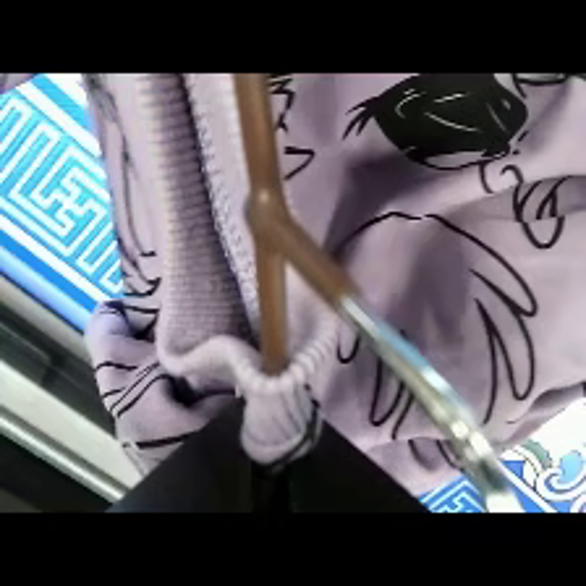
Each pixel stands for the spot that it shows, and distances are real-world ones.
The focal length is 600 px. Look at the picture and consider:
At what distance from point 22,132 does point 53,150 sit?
16 mm

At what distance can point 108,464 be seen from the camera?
398 millimetres

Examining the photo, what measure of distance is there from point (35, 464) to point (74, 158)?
0.198 metres

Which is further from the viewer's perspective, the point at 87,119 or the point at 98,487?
the point at 98,487

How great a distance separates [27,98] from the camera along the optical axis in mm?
286

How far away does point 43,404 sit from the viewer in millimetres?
374

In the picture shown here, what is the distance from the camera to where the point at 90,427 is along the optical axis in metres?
0.383

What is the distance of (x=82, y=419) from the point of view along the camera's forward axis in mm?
380

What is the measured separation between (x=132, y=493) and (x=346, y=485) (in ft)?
0.151

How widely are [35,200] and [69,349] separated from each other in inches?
3.61

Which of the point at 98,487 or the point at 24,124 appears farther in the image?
the point at 98,487

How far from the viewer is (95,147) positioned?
0.298 meters

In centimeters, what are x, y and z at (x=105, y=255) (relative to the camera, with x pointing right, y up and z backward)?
(-8.2, 3.8, -32.8)

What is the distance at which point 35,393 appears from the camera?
37.0 centimetres

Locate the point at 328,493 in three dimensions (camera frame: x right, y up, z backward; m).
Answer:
(0.016, -0.036, -0.128)

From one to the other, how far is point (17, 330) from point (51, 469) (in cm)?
9.8

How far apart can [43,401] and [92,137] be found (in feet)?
0.553

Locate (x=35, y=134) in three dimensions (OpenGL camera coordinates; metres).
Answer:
(-0.108, 0.094, -0.296)

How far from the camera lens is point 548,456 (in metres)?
0.402

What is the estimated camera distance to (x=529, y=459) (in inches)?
15.87
